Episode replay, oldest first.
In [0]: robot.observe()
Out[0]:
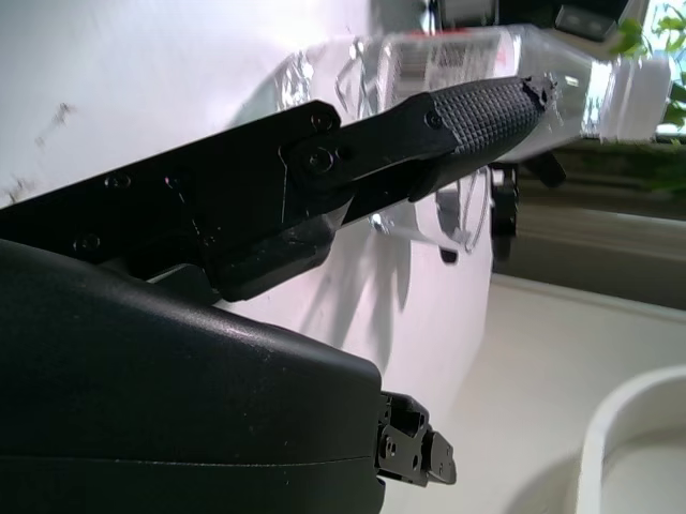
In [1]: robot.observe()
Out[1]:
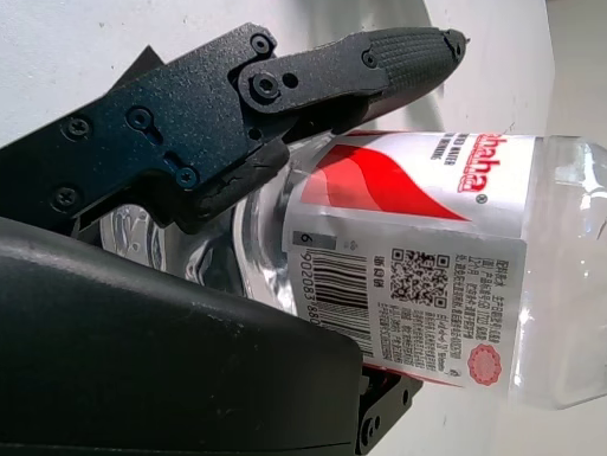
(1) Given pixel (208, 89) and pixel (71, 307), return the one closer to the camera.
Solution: That would be pixel (71, 307).
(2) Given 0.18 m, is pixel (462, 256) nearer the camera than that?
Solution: Yes.
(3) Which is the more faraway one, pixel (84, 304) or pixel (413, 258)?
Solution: I'd go with pixel (413, 258).
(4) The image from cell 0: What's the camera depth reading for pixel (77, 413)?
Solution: Around 0.043 m.
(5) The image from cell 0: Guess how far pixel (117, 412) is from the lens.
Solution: About 0.046 m.
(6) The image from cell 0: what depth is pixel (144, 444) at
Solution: It's 0.048 m away.
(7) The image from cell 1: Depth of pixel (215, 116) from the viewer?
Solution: Approximately 0.072 m.
